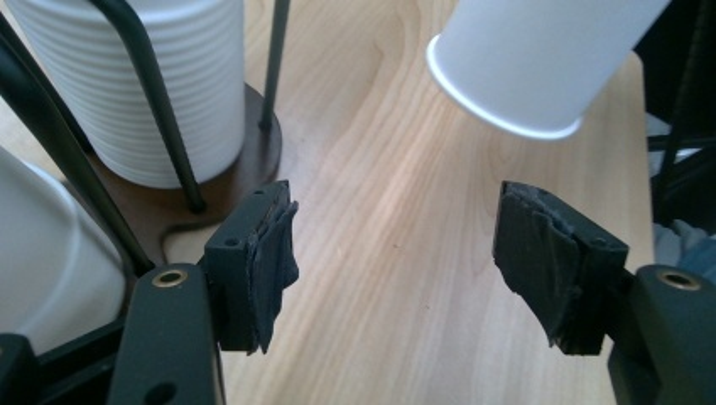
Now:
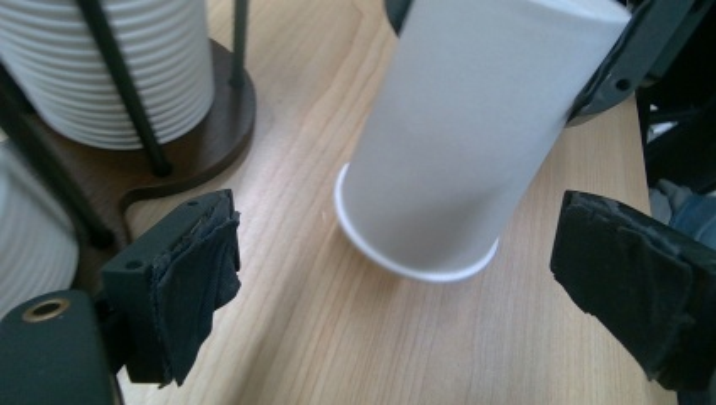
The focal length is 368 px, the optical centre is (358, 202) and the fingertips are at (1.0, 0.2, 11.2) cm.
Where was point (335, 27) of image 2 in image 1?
[357, 68]
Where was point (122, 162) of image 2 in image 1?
[163, 200]
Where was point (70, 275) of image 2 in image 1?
[116, 303]
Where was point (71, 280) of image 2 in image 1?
[117, 311]
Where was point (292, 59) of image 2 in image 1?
[316, 100]
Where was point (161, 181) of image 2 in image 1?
[196, 217]
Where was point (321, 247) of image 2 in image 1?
[336, 281]
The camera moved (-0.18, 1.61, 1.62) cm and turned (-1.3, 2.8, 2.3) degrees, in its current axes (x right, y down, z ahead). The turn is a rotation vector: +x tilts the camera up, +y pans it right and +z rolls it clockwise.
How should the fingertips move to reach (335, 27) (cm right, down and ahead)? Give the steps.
In image 1: (357, 68)
Lens distortion: small
With the camera's turn undone = (357, 68) rotated by (1.3, -2.8, -2.3) degrees = (333, 59)
Shift in y = 59 - 27 = 32 px
Pixels from centre = 59 - 202 = -143 px
Depth = (focal length · move down - pixels from centre · move ahead) / shift = (368 · 1.61 - (-143) · 1.62) / 32 = (592.48 - (-231.66)) / 32 = 824.14 / 32 = 25.8 cm
Right of the camera = (x - centre x) · depth / focal length = (335 - 358) · 25.8 / 368 = -1.6 cm
Down from the camera = (y - centre y) · depth / focal length = (27 - 202) · 25.8 / 368 = -12.3 cm
Offset = (right, down, depth) - fingertips = (-1.6, -12.3, 25.8) - (1.0, 0.2, 11.2) = (-2.6, -12.5, 14.6) cm
Is that point where the fingertips would close? no
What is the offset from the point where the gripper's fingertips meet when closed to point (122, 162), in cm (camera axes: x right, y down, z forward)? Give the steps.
In image 1: (163, 200)
Lens distortion: small
With the camera's turn undone = (163, 200) rotated by (1.3, -2.8, -2.3) degrees = (139, 200)
Shift in y = 200 - 162 = 38 px
Pixels from centre = 200 - 202 = -2 px
Depth = (focal length · move down - pixels from centre · move ahead) / shift = (368 · 1.61 - (-2) · 1.62) / 38 = (592.48 - (-3.24)) / 38 = 595.72 / 38 = 15.7 cm
Right of the camera = (x - centre x) · depth / focal length = (122 - 358) · 15.7 / 368 = -10.1 cm
Down from the camera = (y - centre y) · depth / focal length = (162 - 202) · 15.7 / 368 = -1.7 cm
Offset = (right, down, depth) - fingertips = (-10.1, -1.7, 15.7) - (1.0, 0.2, 11.2) = (-11.1, -1.9, 4.5) cm
Is that point where the fingertips would close? no
